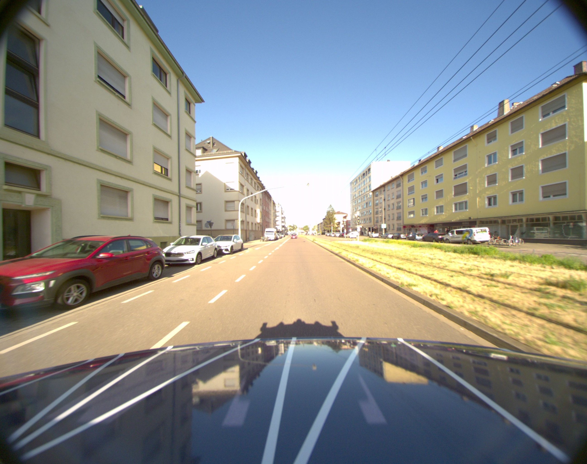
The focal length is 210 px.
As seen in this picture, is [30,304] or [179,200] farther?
[179,200]

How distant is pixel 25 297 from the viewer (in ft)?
12.8

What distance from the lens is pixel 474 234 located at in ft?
81.6

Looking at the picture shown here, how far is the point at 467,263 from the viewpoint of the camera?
939 centimetres

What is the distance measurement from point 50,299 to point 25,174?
253 inches

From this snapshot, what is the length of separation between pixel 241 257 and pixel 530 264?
47.4ft

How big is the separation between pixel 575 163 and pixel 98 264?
34.6 meters

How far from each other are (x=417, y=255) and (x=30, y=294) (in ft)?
50.2

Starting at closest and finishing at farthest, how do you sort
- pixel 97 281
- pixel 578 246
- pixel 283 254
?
pixel 97 281
pixel 283 254
pixel 578 246

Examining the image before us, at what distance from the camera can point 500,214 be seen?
2620 cm

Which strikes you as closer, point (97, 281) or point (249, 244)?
point (97, 281)

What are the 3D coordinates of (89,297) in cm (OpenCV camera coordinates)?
(-486, 149, 489)

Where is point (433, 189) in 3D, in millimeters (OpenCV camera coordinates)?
(26183, -8464, 38968)

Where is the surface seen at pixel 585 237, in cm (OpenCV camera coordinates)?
(2598, 25, 1842)

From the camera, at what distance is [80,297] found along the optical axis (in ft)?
15.2

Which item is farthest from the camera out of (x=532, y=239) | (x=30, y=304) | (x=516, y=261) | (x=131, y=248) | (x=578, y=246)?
(x=532, y=239)

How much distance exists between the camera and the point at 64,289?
4415 mm

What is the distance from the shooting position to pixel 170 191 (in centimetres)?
1490

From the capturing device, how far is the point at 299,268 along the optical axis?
31.9 ft

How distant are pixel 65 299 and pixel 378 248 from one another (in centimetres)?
1823

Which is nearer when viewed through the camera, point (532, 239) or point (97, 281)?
point (97, 281)

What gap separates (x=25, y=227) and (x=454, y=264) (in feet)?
55.4

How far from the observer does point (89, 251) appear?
210 inches
